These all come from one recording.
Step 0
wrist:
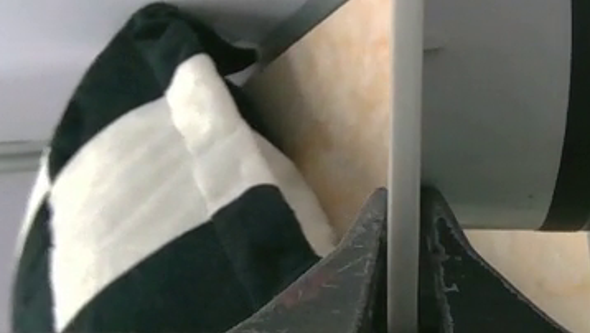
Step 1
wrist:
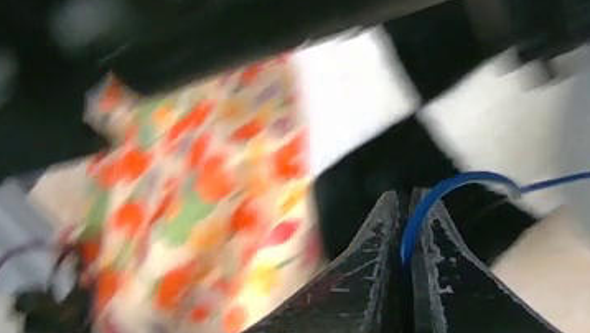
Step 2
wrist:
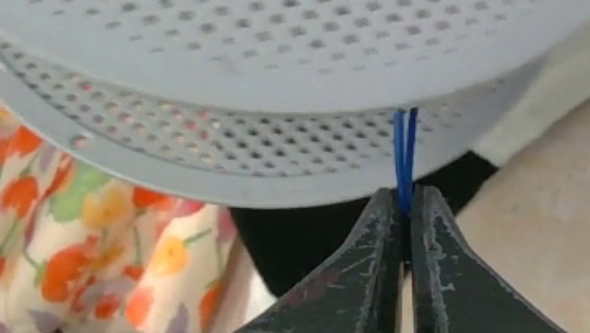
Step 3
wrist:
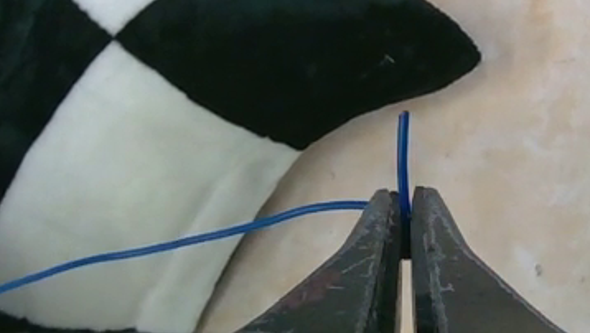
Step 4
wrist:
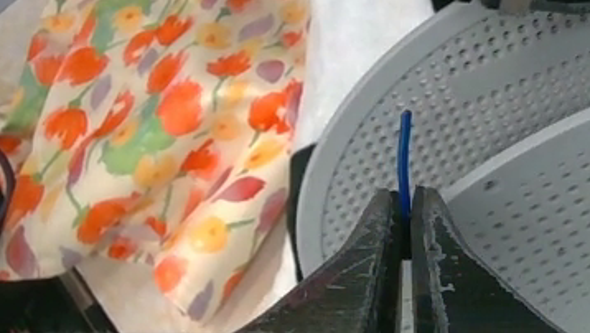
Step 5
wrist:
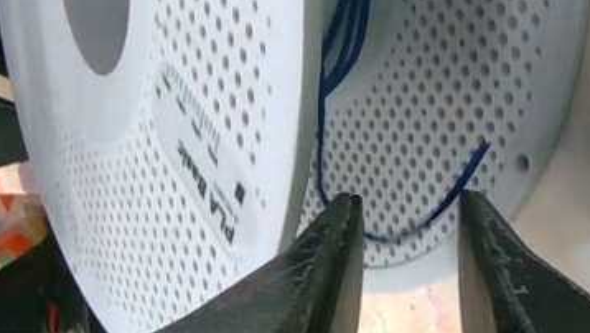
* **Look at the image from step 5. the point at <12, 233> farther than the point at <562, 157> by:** 36.1 centimetres
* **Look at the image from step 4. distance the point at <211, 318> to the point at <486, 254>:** 38.2 centimetres
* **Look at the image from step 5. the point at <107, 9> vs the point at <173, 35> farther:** the point at <107, 9>
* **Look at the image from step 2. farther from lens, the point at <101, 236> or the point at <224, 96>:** the point at <101, 236>
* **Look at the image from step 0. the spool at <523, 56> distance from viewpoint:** 14.2 centimetres
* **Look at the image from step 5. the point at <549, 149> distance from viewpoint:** 14.8 centimetres
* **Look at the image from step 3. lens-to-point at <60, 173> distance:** 40.3 centimetres
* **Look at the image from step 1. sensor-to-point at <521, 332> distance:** 7.5 centimetres
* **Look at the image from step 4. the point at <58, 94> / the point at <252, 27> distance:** 14.9 centimetres
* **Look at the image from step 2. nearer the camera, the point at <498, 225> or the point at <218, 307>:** the point at <498, 225>
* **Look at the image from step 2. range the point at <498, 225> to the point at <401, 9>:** 29.5 centimetres
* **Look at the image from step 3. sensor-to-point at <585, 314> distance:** 36.7 centimetres
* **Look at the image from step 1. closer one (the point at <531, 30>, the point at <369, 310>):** the point at <369, 310>
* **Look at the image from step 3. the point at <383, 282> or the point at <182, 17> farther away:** the point at <182, 17>
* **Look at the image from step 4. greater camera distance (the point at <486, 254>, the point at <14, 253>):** the point at <14, 253>
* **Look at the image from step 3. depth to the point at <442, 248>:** 10.7 centimetres
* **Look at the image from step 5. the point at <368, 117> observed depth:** 20.1 centimetres
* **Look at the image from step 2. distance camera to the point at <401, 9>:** 14.1 centimetres
